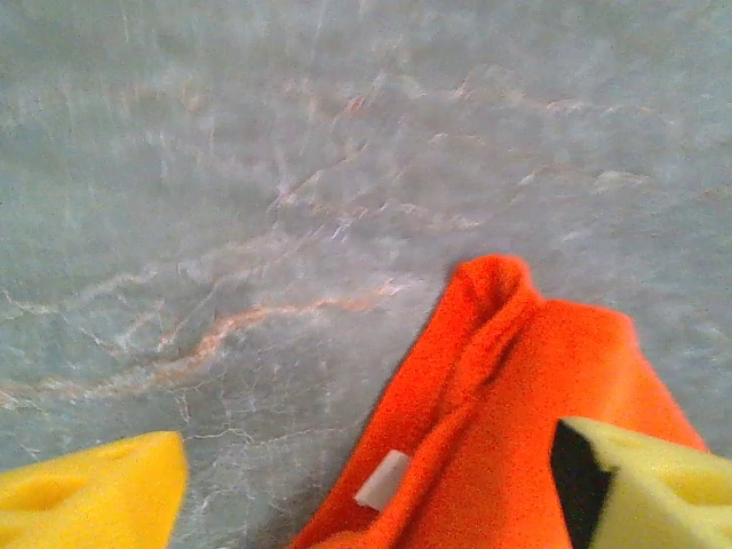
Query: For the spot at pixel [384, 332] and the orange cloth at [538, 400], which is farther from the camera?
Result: spot at pixel [384, 332]
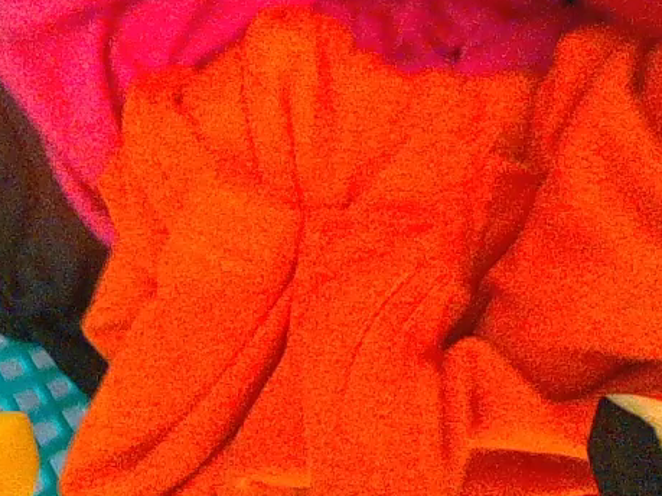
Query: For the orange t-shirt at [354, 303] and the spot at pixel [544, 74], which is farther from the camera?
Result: spot at pixel [544, 74]
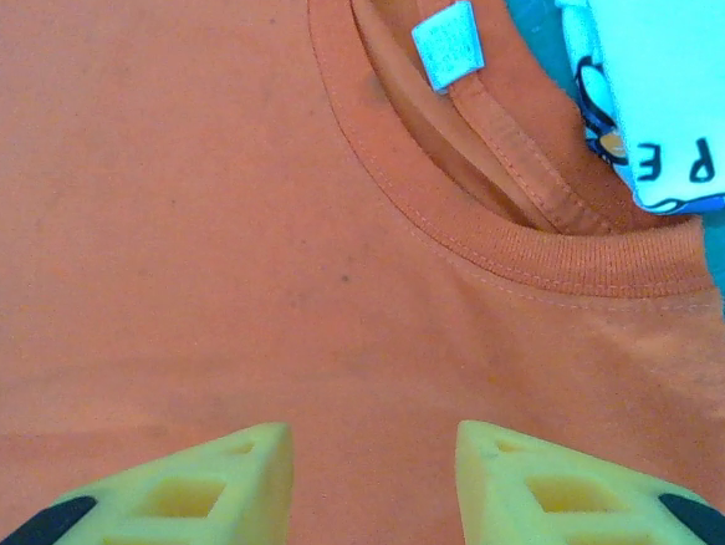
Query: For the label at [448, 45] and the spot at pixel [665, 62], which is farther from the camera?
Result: label at [448, 45]
